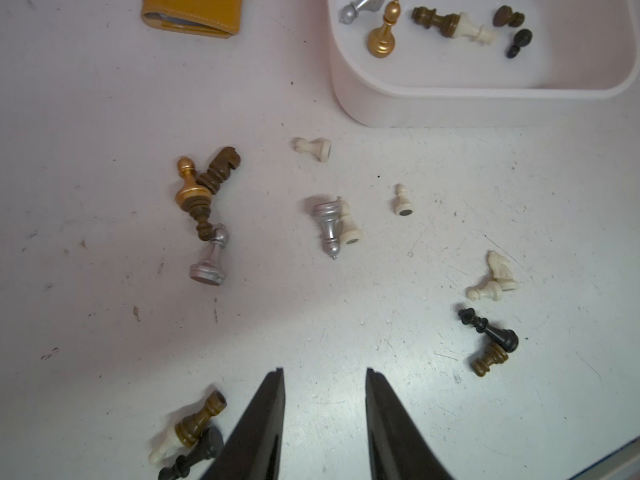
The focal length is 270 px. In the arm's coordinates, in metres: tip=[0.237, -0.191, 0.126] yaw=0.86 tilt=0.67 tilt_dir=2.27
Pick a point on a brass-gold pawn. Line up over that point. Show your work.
Brass-gold pawn: at (495, 355)
Spot straight below the gripper: (303, 336)
Offset right in the image: about 0.151 m
Offset up in the image: about -0.014 m
Image right, in the arm's axes = (cos(yaw), sin(yaw)) = (cos(0.86), sin(0.86)) = (0.652, 0.758)
Image up, in the arm's axes = (-sin(yaw), cos(yaw)) = (-0.758, 0.652)
Move = offset right * image right + offset up * image up = 0.151 * (0.652, 0.758) + (-0.014) * (-0.758, 0.652) = (0.109, 0.105) m
Goal = tip + move = (0.237, -0.191) + (0.109, 0.105) = (0.346, -0.086) m
Length of the move = sqrt(0.109^2 + 0.105^2) = 0.151 m
Lined up before the move (within 0.02 m)? 0.151 >= 0.02, so no
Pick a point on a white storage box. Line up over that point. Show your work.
White storage box: at (567, 71)
Spot straight below the gripper: (303, 336)
Offset right in the image: about 0.262 m
Offset up in the image: about 0.236 m
Image right, in the arm's axes = (cos(yaw), sin(yaw)) = (cos(0.86), sin(0.86)) = (0.652, 0.758)
Image up, in the arm's axes = (-sin(yaw), cos(yaw)) = (-0.758, 0.652)
Move = offset right * image right + offset up * image up = 0.262 * (0.652, 0.758) + 0.236 * (-0.758, 0.652) = (-0.008, 0.352) m
Goal = tip + move = (0.237, -0.191) + (-0.008, 0.352) = (0.229, 0.161) m
Length of the move = sqrt((-0.008)^2 + 0.352^2) = 0.352 m
Lined up before the move (within 0.02 m)? 0.352 >= 0.02, so no
